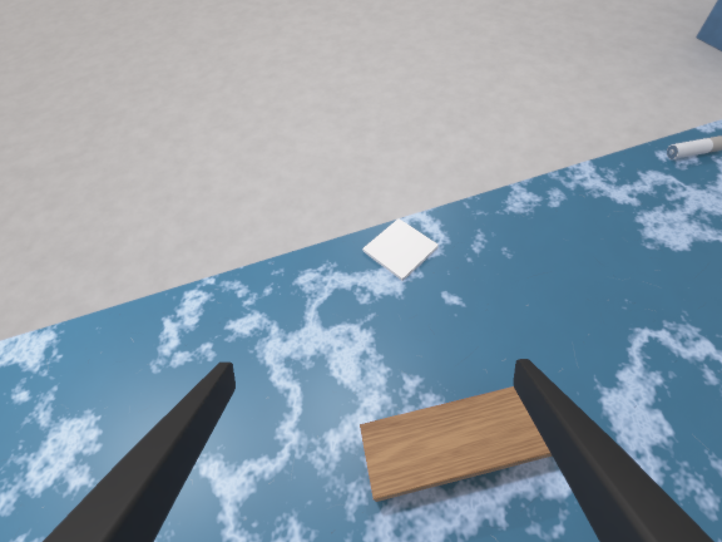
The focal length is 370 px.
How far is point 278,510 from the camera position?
0.760 feet

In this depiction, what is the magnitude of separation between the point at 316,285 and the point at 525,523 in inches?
8.57

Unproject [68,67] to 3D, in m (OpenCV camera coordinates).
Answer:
(-1.606, -1.121, 2.103)

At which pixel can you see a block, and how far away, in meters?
(449, 443), 0.219 meters

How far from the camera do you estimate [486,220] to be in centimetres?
34.3

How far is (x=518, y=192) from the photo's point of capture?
0.359m

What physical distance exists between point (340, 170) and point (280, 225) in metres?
0.326

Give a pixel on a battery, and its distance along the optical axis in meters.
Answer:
[696, 147], 0.353 meters

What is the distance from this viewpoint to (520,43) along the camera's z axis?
1.815 metres

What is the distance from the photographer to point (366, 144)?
4.857 feet

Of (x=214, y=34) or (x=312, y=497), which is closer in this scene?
(x=312, y=497)

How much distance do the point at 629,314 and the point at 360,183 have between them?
115.5cm

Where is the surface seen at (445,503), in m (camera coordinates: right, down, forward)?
(0.051, 0.139, 0.224)

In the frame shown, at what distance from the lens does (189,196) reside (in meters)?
1.408

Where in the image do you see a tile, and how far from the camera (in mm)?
[400, 249], 329 mm

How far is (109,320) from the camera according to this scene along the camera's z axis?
1.059ft

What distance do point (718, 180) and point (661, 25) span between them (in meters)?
2.166

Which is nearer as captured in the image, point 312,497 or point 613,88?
point 312,497

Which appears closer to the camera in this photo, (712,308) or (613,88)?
(712,308)

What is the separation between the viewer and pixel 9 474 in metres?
0.261
